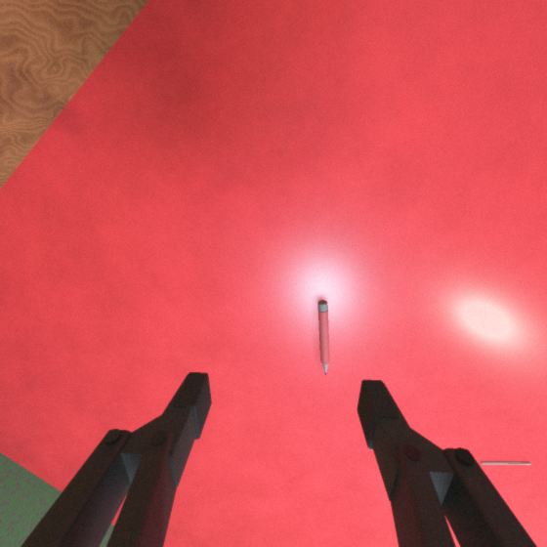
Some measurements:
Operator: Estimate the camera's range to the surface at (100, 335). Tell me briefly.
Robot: 12.1 inches.
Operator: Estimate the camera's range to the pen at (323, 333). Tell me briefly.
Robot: 10.9 inches.
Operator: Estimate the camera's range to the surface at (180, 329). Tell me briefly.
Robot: 11.7 inches.
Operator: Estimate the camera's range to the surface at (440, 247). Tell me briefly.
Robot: 9.8 inches.
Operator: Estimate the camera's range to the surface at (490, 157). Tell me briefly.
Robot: 8.6 inches.
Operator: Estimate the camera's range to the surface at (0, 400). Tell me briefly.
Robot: 14.0 inches.
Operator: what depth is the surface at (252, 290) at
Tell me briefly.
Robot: Looks like 10.8 inches.
